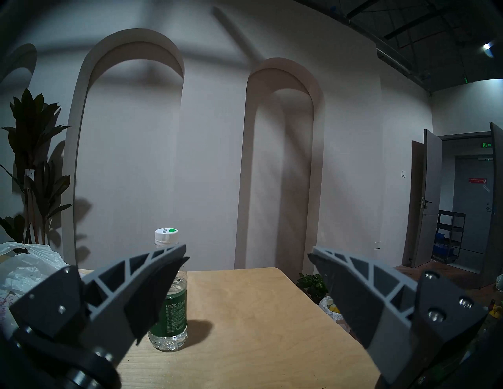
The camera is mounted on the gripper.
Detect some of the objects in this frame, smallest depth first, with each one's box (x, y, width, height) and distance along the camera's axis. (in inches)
1. clear plastic water bottle: [148, 228, 39, 123]; 9.8 in
2. white plastic bag: [319, 296, 31, 37]; 41.8 in
3. green potted plant: [296, 273, 32, 32]; 62.3 in
4. grey door: [411, 129, 31, 138]; 98.1 in

